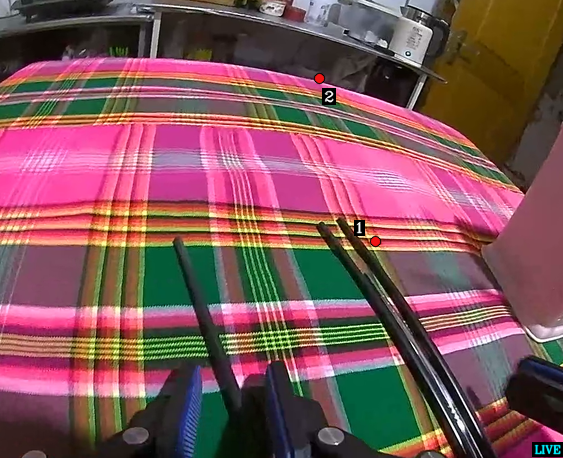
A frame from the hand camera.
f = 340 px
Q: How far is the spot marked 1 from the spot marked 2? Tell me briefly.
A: Best guess: 56.9 in.
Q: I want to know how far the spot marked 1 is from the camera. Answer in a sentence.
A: The spot marked 1 sits about 8.6 in away.
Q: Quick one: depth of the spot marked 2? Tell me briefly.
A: About 57.9 in from the camera.
